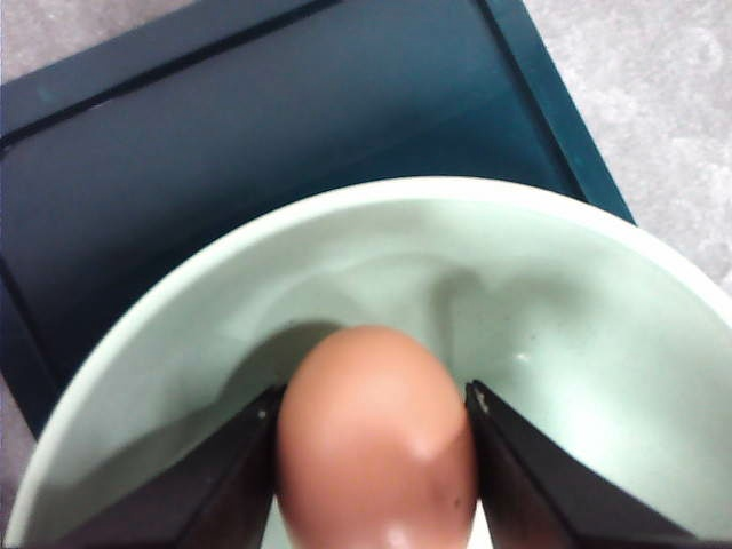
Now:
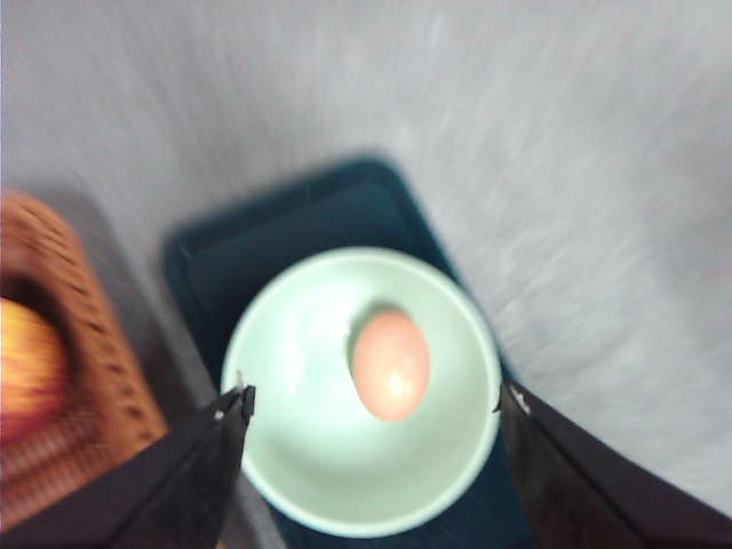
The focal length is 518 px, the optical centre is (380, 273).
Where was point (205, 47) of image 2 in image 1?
out of view
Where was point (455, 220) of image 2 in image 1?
[623, 80]
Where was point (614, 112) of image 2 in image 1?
out of view
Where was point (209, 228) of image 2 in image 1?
[29, 102]
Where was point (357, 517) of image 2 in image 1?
out of view
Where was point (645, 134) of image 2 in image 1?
out of view
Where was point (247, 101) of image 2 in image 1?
out of view
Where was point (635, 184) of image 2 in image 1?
out of view
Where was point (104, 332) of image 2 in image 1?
out of view
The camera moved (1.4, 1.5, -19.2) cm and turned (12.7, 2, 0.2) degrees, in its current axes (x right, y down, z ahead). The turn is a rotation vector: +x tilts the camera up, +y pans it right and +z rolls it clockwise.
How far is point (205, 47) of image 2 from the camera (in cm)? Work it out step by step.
Same point in image 1: out of view, so can't triangulate
Estimated depth ≈ 36.6 cm
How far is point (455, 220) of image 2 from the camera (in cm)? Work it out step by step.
Same point in image 1: (623, 80)
Lens distortion: small
Corrected for the turn = (623, 80) rotated by (-12.7, -2, -0.2) degrees = (588, 204)
Parallax in x = 588 − 455 = 133 px
Pixels from centre = 588 − 380 = 208 px
Depth = (focal length × move right − pixels from centre × move ahead) / parallax = (518 × 1.4 − 208 × (-19.2)) / 133 = (725.2 − (-3993.6)) / 133 = 4718.8 / 133 = 35.5 cm
